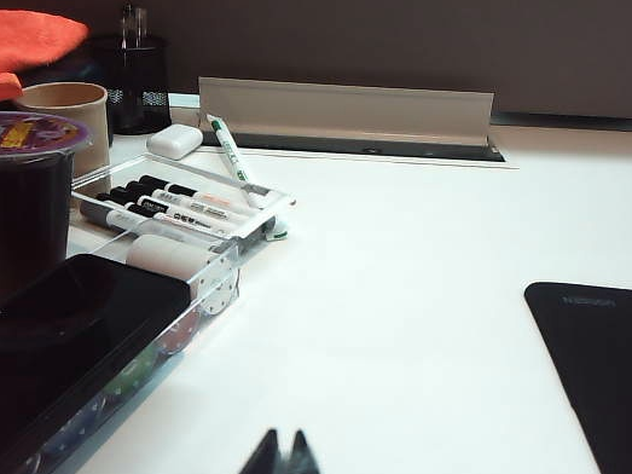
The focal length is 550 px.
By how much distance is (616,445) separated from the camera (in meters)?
0.279

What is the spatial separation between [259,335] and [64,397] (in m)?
0.135

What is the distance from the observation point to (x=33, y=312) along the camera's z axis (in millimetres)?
283

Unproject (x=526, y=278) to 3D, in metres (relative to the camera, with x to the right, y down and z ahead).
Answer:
(0.161, 0.032, 0.416)

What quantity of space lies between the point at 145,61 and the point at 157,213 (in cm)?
27.1

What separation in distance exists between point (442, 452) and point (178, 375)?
0.152m

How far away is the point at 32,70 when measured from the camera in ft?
1.744

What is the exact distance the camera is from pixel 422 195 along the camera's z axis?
21.26 inches

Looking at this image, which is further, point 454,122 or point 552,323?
point 454,122

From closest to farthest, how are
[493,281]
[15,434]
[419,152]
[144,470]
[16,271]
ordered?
[15,434]
[144,470]
[16,271]
[493,281]
[419,152]

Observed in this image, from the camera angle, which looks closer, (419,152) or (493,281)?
(493,281)

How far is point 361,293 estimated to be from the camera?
393 millimetres

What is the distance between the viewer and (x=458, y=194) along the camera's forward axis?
1.788 ft

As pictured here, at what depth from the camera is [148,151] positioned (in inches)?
24.54

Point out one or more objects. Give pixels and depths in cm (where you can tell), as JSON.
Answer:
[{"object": "dark cup", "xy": [7, 207], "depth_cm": 31.7}, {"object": "black phone", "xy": [36, 339], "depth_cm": 26.6}, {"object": "paper cup", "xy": [94, 127]}]

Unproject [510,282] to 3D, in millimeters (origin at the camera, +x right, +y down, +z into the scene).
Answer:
(147, 34, 411)

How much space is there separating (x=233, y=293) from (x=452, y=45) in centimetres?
45.9

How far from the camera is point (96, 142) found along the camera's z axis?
480 millimetres
